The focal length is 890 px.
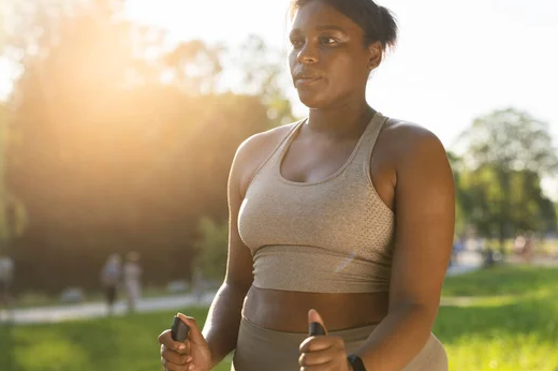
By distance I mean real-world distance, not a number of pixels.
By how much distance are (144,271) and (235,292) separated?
34144 millimetres

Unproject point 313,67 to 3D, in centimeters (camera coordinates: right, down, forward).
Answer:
(8, -29, 214)

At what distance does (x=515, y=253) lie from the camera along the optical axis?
6069cm

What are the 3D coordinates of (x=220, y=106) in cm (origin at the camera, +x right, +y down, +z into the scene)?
(-244, -329, 3703)

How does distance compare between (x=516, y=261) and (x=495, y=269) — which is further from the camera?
(x=516, y=261)

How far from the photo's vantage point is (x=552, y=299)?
17.5 meters

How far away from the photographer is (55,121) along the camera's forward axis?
109 feet

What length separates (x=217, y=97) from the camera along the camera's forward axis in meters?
39.1

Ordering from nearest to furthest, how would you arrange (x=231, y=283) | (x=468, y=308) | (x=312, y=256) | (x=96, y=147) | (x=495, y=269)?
1. (x=312, y=256)
2. (x=231, y=283)
3. (x=468, y=308)
4. (x=96, y=147)
5. (x=495, y=269)

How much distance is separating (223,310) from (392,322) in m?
0.58

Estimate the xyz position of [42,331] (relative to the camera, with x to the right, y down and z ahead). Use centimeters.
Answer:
(-476, 295, 1780)

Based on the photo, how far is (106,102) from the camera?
114 ft

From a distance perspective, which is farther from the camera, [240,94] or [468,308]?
[240,94]

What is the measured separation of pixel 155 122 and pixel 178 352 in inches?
1351

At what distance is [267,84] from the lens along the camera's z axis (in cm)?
4647

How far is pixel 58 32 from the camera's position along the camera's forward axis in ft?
106

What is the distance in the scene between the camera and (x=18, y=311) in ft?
84.7

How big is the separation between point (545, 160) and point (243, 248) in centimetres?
6491

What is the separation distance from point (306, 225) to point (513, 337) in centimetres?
1058

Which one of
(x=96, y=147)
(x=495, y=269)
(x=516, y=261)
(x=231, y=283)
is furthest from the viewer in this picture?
(x=516, y=261)

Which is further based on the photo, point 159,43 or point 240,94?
point 159,43

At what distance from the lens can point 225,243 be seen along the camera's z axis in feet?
75.9

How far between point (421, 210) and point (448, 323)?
529 inches
